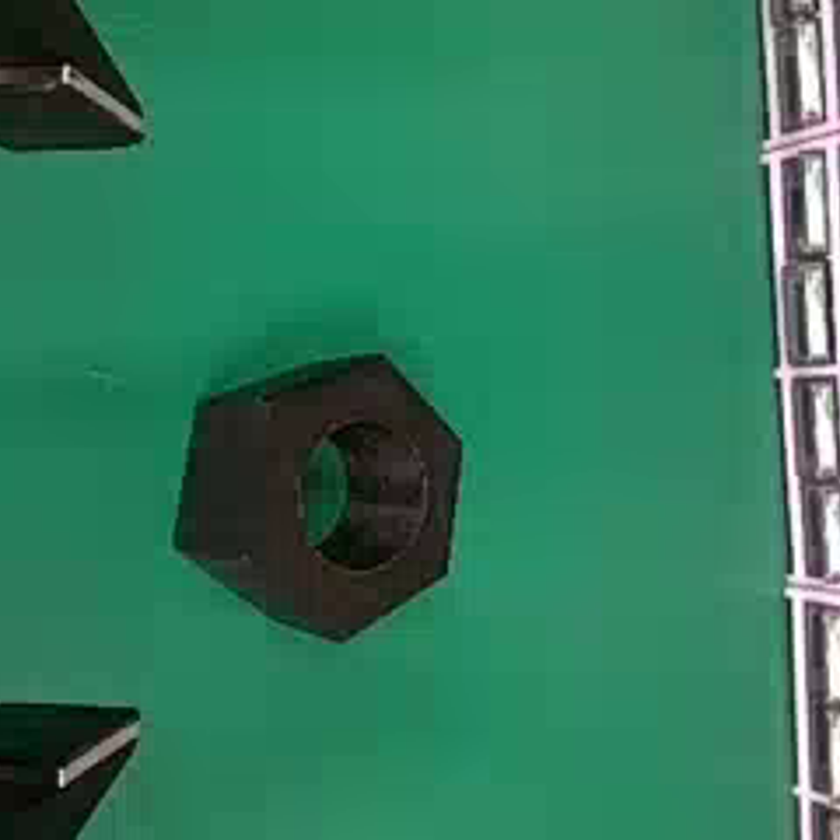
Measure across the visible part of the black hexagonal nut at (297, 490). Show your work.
Physical size ≈ 9.2 cm
Edge pixels: (186, 477), (453, 510)
Apparent size = √((453 − 186)² + (510 − 477)²) = 269 px
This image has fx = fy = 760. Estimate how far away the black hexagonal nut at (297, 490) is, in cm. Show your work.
Distance from the camera = focal length × physical size / apparent size = 760 × 9.2 / 269 = 26.0 cm
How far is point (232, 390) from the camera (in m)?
0.26
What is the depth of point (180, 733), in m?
0.26
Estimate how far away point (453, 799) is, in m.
0.34
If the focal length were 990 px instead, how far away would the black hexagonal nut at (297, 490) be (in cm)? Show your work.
Distance from the camera = focal length × physical size / apparent size = 990 × 9.2 / 269 = 33.9 cm
